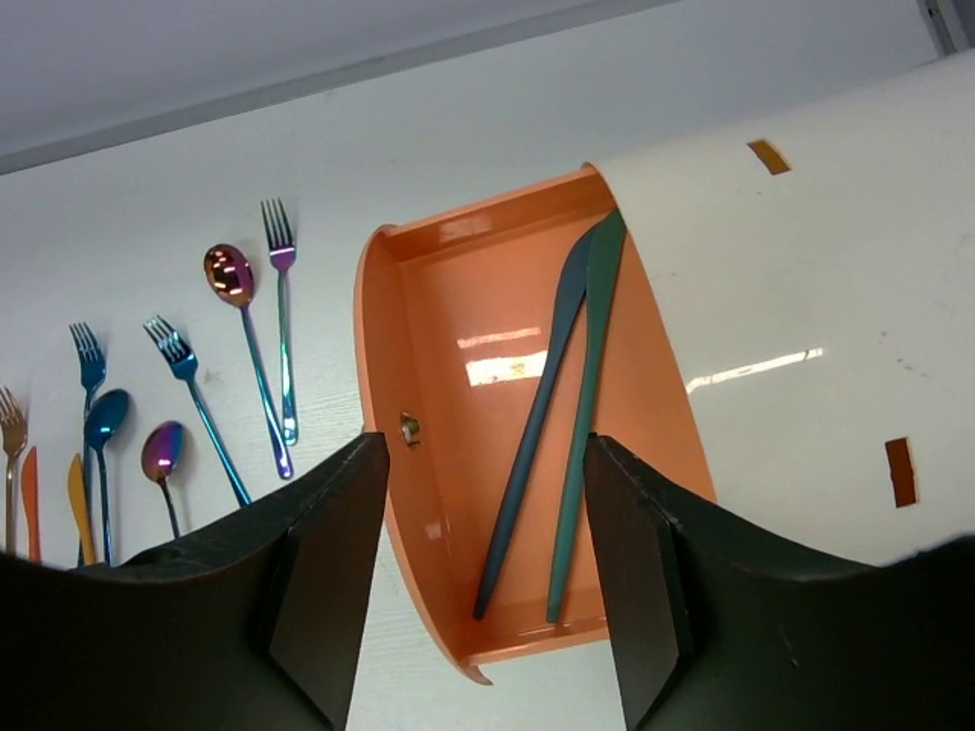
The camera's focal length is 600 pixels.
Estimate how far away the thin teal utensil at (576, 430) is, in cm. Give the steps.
Actual span ≈ 17.7 cm
Edges: (547, 613), (612, 212)
Apparent span = √((612 - 547)² + (613 - 212)²) = 406 px
Depth = focal length × actual span / apparent span = 600 × 17.7 / 406 = 26.2 cm
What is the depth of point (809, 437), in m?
0.18
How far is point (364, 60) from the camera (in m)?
0.55
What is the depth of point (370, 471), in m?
0.13
